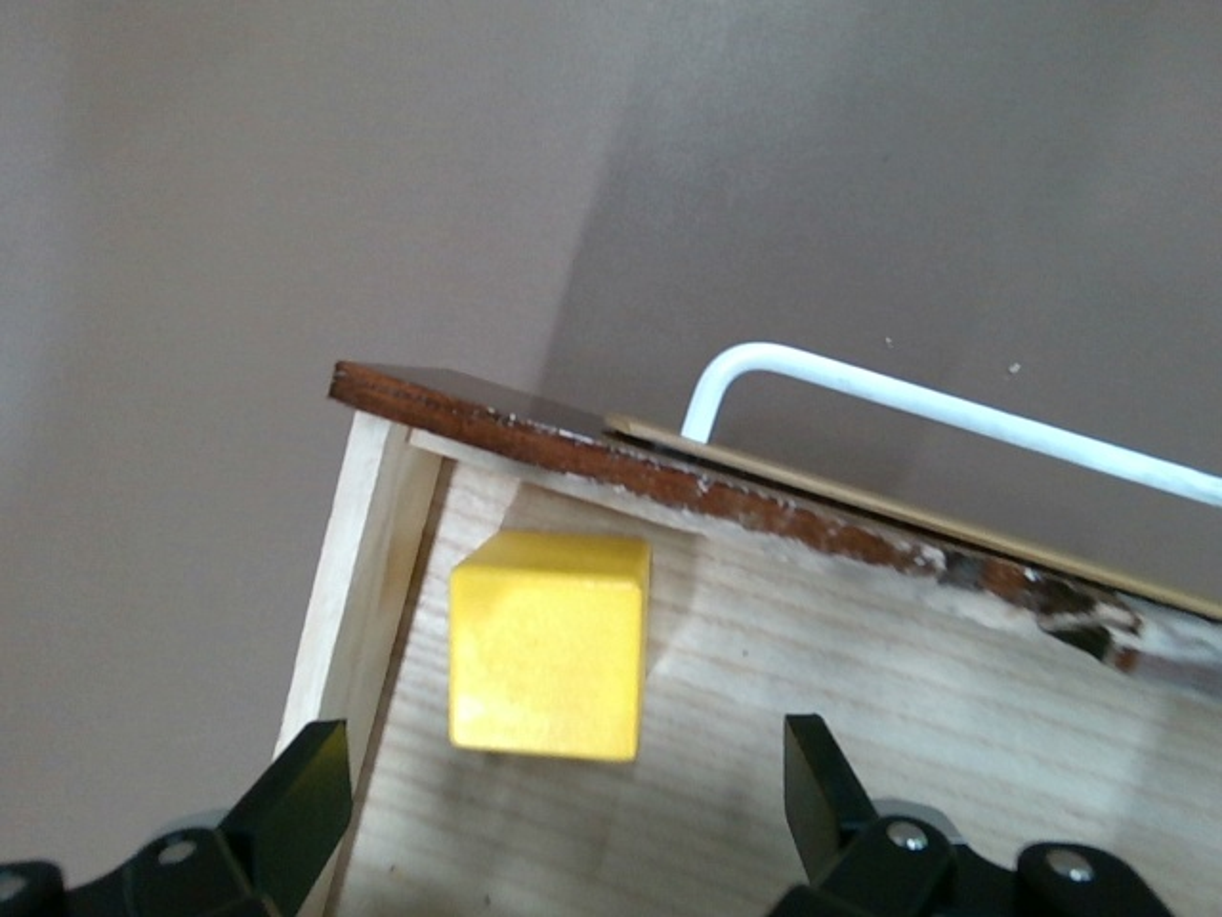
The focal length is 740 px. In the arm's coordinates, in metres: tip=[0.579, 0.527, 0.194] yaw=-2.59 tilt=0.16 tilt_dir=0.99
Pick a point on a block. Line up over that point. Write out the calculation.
Block: pixel (547, 644)
Where the gripper would land: (588, 674)
Error right in the image ≈ -0.011 m
Error up in the image ≈ 0.008 m
Image right, in the arm's axes = (cos(yaw), sin(yaw)) = (cos(-2.59), sin(-2.59)) = (-0.852, -0.524)
Image up, in the arm's axes = (-sin(yaw), cos(yaw)) = (0.524, -0.852)
Move = error right × image right + error up × image up = -0.011 × (-0.852, -0.524) + 0.008 × (0.524, -0.852) = (0.014, -0.001) m
Goal = tip + move = (0.579, 0.527) + (0.014, -0.001) = (0.593, 0.526) m
Length of the move = √(0.014² + (-0.001)²) = 0.014 m
Lined up already (within 0.02 m)? 0.014 < 0.02, so yes
